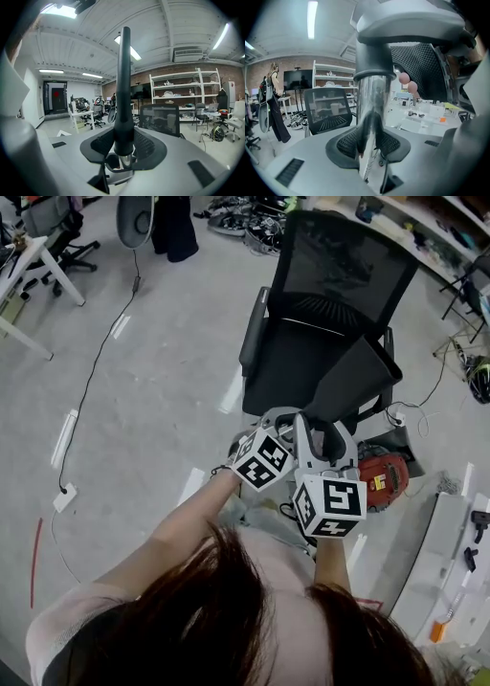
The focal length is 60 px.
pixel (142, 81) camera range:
324 cm
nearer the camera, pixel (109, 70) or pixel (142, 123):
pixel (142, 123)
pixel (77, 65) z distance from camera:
239 cm
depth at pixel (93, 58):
216 cm
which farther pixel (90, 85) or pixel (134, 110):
pixel (90, 85)
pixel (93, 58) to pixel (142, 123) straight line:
313 cm
